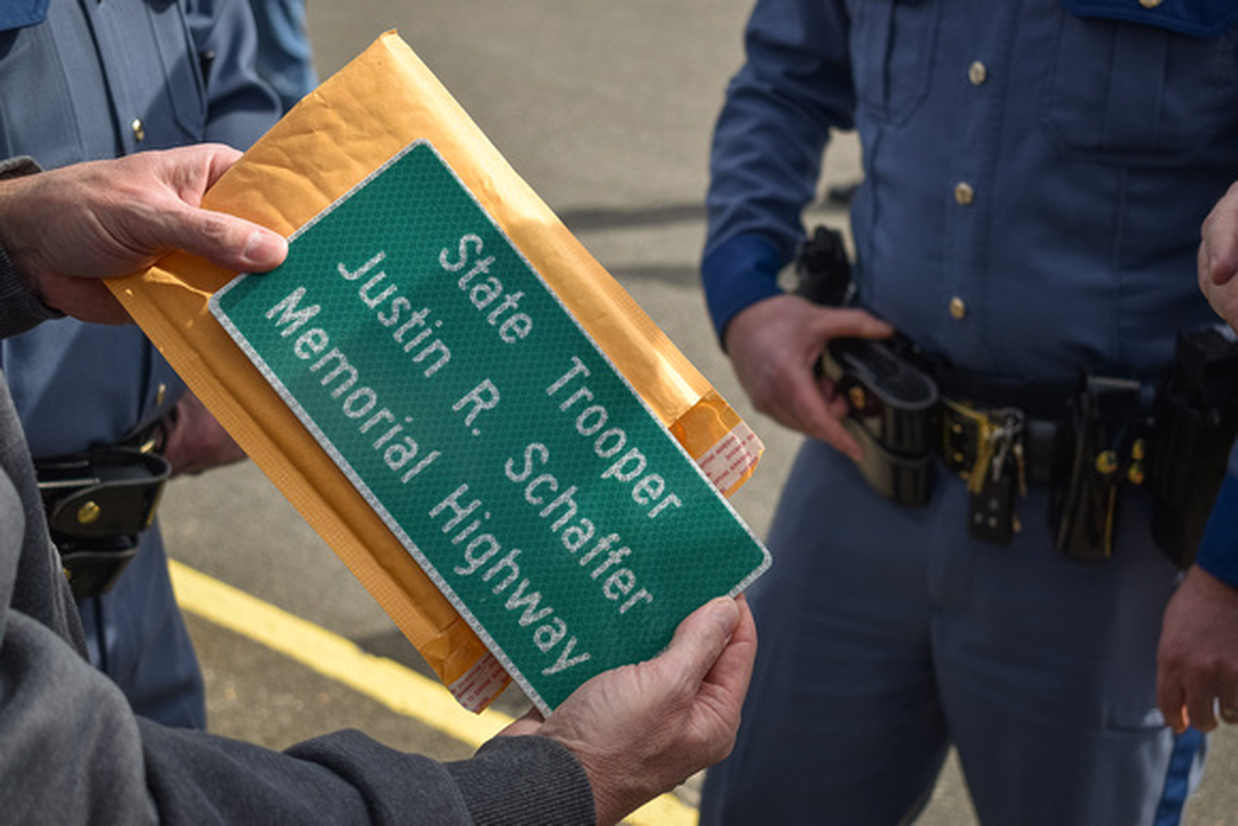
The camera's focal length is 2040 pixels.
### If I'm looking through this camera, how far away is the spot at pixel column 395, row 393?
103 centimeters

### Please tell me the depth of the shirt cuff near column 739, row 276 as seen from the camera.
151 centimeters

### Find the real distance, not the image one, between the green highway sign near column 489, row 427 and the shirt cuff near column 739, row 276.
51 centimeters

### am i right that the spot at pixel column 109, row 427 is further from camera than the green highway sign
yes

